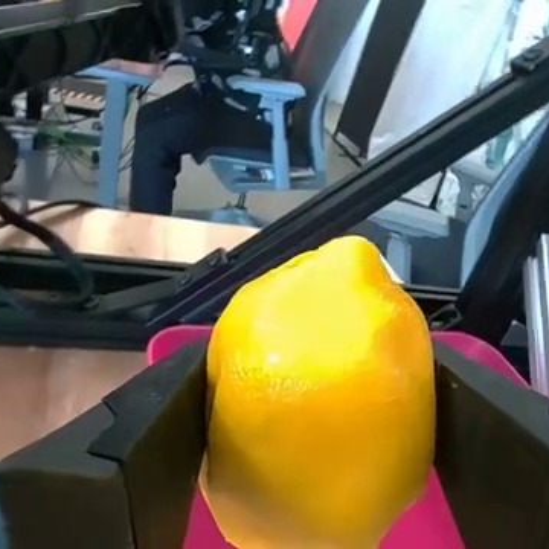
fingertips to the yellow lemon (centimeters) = 3.0
